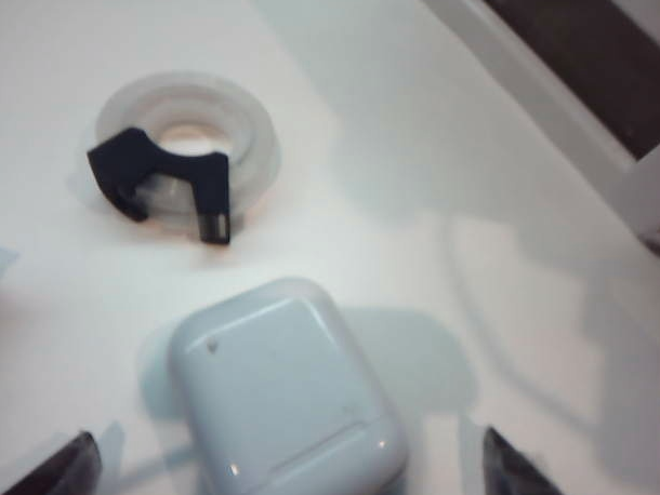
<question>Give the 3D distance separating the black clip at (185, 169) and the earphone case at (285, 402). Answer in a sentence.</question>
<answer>Measured point to point, the black clip at (185, 169) and the earphone case at (285, 402) are 67 mm apart.</answer>
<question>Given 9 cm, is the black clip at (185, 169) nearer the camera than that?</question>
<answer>Nope</answer>
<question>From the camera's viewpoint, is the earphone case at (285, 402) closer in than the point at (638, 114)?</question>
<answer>Yep</answer>
